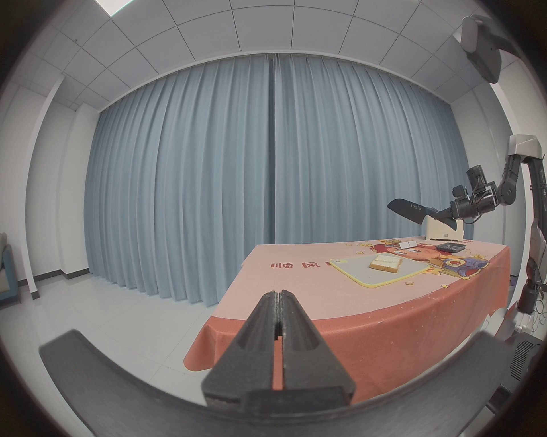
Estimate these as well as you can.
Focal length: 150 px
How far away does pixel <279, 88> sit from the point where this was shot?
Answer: 1.22 meters
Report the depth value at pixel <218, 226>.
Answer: 1.23 meters
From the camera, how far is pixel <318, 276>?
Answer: 0.33 meters
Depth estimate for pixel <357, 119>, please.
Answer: 1.23 meters
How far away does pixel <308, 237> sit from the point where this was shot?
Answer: 1.24 meters
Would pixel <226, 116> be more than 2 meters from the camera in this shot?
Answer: no
